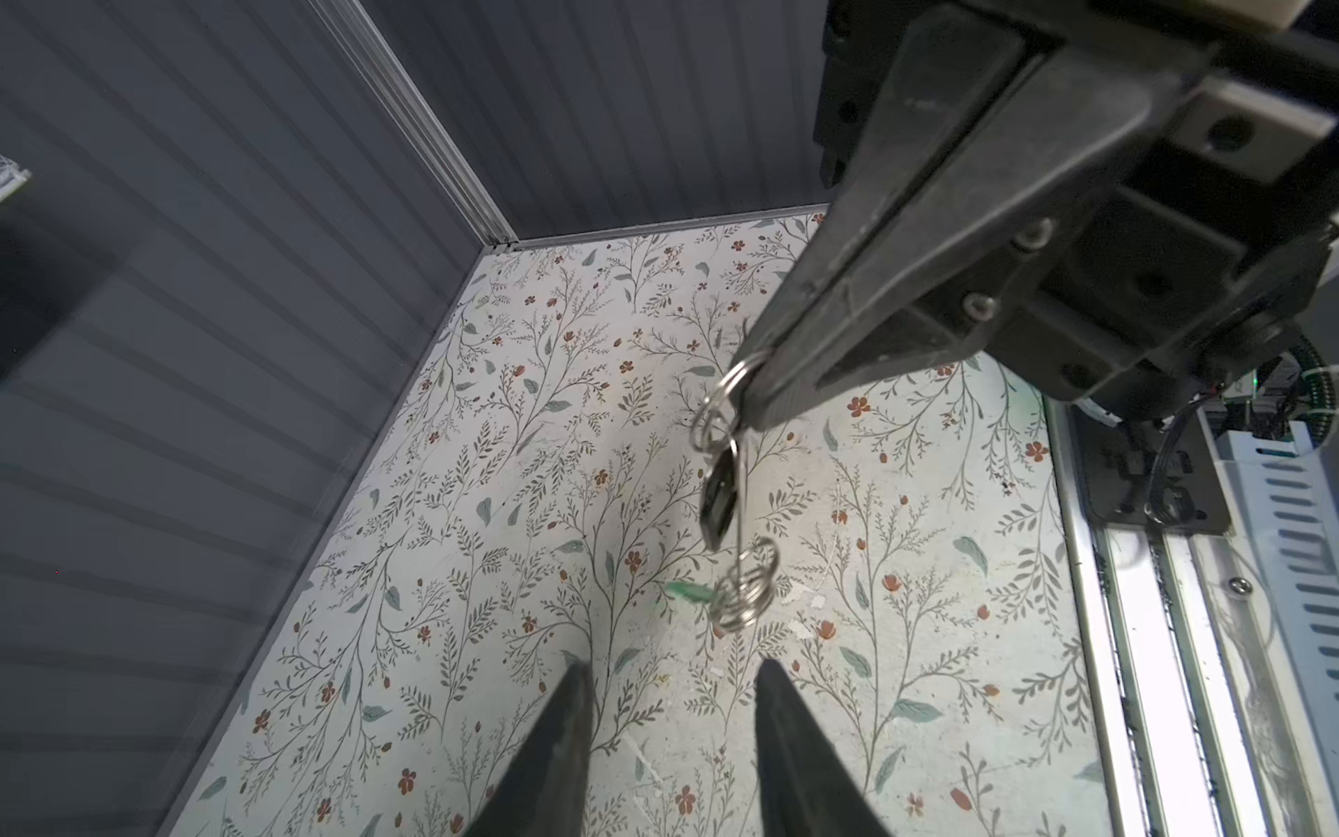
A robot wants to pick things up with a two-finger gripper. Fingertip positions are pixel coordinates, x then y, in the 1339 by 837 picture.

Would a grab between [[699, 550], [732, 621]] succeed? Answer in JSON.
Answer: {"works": false, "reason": "finger_hits_object"}

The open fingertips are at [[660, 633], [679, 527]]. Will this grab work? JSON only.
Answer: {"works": false, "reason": "off_balance"}

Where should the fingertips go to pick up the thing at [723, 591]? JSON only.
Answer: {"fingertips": [[720, 557], [752, 644]]}

